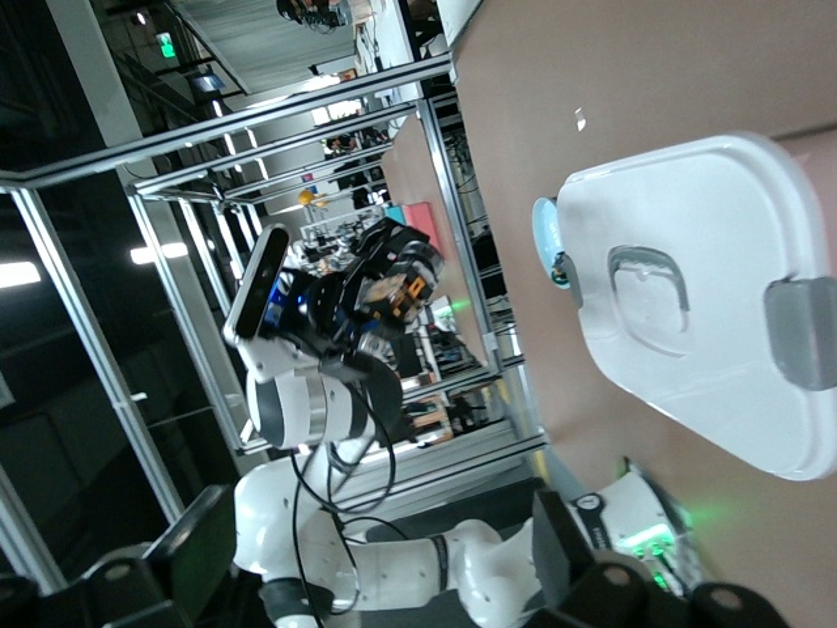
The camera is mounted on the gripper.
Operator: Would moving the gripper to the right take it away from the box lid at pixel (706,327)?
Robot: no
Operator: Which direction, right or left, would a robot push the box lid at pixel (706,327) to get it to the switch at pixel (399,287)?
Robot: left
